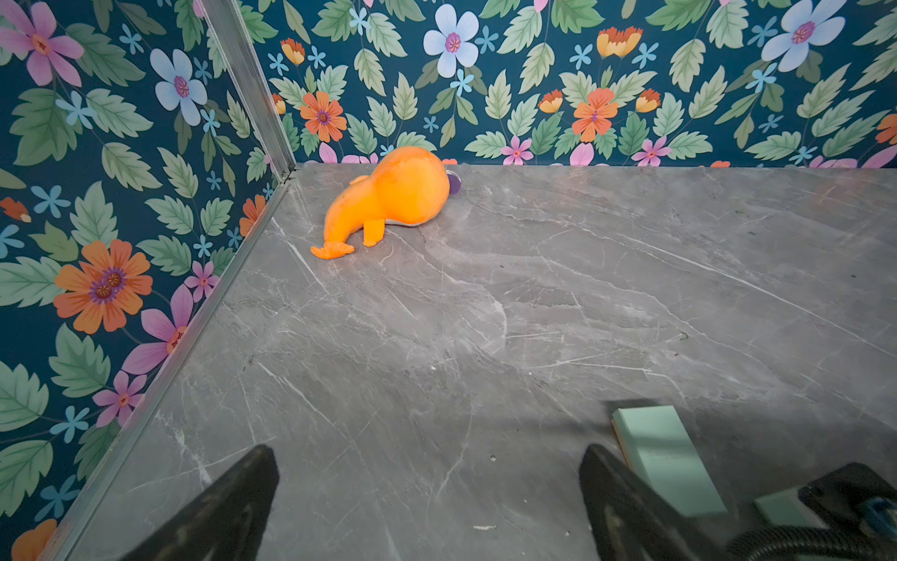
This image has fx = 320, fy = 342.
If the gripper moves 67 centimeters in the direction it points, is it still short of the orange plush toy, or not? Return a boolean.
False
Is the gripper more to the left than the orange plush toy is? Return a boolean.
False
